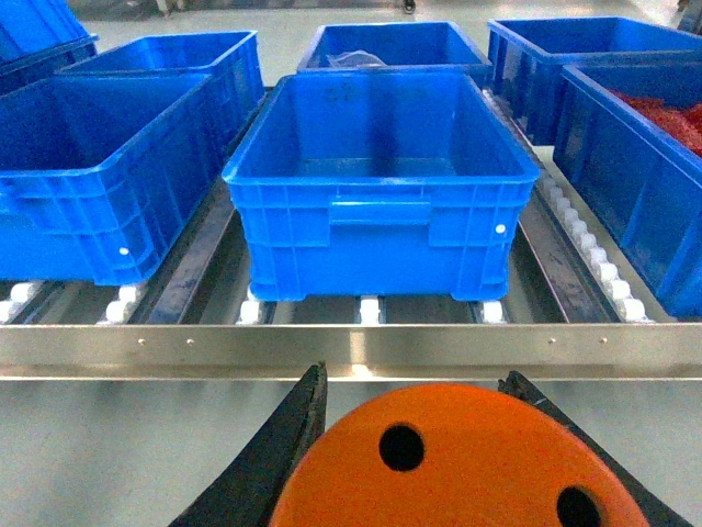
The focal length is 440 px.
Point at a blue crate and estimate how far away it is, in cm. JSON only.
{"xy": [406, 164], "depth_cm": 83.5}
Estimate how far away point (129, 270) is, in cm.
56.2
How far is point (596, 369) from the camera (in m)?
0.518
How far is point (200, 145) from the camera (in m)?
0.753
